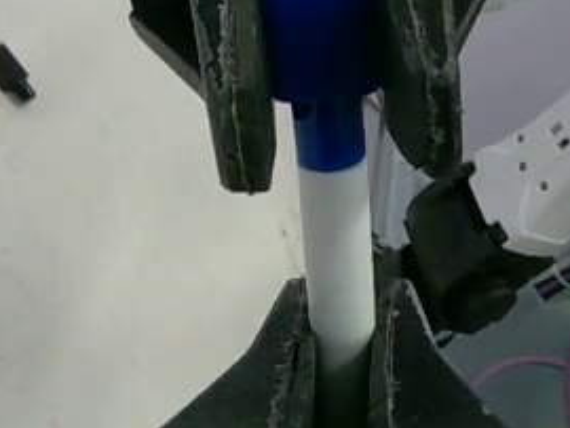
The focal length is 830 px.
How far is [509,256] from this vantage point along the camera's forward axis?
18.74 inches

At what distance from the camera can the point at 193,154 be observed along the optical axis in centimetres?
56.5

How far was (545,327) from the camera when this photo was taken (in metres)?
0.825

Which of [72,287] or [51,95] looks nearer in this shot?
[72,287]

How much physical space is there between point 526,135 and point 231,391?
40.4 cm

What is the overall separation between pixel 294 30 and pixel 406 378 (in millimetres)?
42

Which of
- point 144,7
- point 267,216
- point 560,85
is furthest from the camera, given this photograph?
point 560,85

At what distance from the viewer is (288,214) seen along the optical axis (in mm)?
611

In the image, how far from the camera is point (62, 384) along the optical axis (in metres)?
0.399

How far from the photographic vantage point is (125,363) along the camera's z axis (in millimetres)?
432

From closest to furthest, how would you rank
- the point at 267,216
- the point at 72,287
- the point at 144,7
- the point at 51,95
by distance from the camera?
the point at 144,7, the point at 72,287, the point at 51,95, the point at 267,216

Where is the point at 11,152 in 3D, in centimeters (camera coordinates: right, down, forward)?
(-14.0, -3.3, 45.1)

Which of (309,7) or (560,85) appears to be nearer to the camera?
(309,7)

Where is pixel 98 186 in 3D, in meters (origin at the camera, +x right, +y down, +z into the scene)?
(-0.103, -0.016, 0.483)

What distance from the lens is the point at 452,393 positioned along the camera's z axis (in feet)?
0.300

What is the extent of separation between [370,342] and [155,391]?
34.3cm

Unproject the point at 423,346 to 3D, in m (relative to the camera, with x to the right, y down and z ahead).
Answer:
(0.018, 0.017, 0.107)

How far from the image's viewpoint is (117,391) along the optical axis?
1.379 ft

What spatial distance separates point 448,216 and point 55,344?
0.776ft

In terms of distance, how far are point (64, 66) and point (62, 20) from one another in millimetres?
43

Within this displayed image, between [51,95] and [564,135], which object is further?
[51,95]

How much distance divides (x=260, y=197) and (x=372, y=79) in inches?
19.95

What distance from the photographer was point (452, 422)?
0.271 ft
